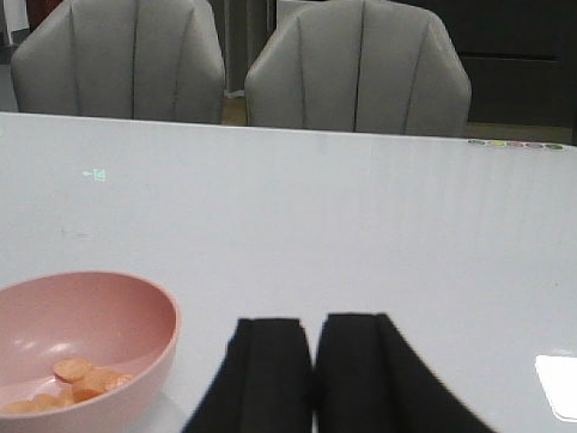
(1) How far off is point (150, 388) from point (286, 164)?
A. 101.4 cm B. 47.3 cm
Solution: B.
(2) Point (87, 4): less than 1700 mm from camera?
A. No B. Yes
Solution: B.
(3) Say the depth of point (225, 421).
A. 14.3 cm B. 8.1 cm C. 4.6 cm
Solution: B.
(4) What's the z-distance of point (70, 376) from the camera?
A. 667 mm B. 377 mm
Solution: B.
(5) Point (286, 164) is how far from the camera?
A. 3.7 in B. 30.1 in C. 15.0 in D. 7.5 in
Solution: B.
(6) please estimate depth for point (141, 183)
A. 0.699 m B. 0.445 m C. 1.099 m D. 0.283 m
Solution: A.
